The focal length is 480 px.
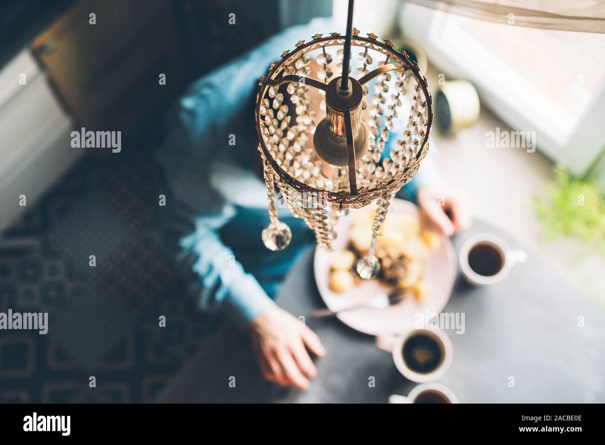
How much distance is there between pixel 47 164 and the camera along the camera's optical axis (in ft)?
6.93

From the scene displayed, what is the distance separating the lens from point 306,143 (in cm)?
84

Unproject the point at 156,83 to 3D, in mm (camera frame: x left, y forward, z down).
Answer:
(656, 2143, -625)

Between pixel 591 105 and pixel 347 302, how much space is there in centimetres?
102

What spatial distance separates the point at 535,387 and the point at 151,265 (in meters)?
1.57

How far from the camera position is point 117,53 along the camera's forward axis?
1.84 meters

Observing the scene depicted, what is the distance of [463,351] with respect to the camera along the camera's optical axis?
1191 millimetres

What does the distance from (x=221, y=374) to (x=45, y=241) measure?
1.38 meters

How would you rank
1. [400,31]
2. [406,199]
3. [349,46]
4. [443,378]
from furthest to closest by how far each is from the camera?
1. [400,31]
2. [406,199]
3. [443,378]
4. [349,46]

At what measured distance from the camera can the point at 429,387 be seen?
1.10m

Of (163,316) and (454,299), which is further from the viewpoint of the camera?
(163,316)

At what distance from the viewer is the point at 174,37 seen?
6.65 ft

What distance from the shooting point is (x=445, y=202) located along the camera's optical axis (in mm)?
1337

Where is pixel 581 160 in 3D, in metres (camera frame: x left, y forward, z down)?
(-0.98, 1.67, -0.22)

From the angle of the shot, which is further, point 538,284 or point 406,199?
point 406,199

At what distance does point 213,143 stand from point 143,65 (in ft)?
3.11

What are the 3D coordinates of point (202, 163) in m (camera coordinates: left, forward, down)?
(0.27, 1.29, -0.16)

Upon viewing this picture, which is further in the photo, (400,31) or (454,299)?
(400,31)

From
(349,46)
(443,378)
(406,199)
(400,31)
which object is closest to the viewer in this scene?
(349,46)

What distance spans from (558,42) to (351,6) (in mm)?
1356

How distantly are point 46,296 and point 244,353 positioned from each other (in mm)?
1289

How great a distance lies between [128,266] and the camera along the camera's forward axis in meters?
2.11

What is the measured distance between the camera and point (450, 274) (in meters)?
1.24
